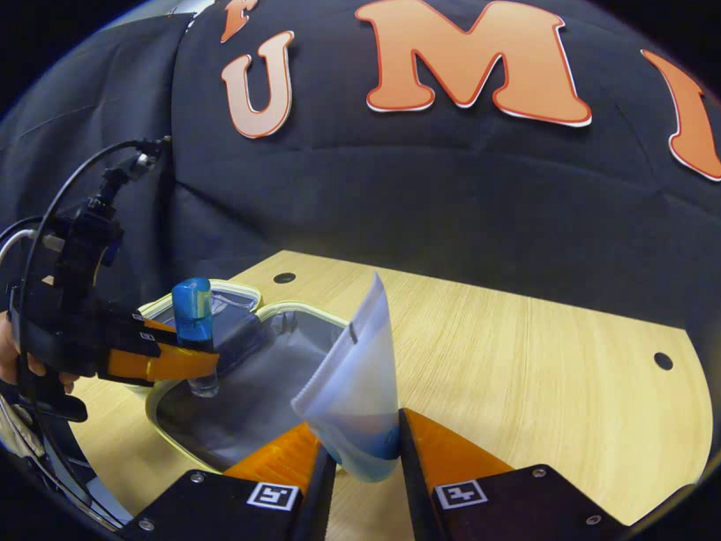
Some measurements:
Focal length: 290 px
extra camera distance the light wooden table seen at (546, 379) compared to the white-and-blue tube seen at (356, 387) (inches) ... 9.3
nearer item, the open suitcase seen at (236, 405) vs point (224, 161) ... open suitcase seen at (236, 405)
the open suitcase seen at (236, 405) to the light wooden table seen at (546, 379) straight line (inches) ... 17.5
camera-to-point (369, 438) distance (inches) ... 3.7
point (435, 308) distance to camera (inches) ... 20.2
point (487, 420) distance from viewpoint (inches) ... 11.1
